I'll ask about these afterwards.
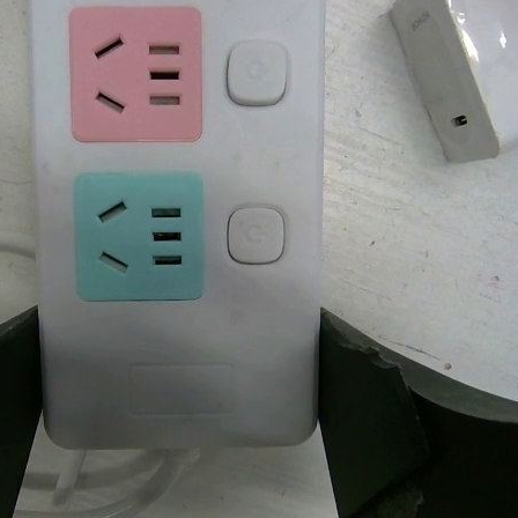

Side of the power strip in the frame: left.
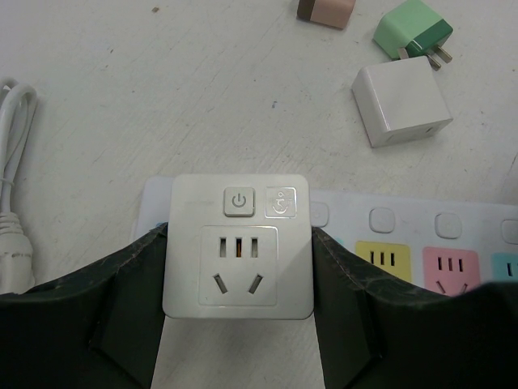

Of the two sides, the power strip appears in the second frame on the right.
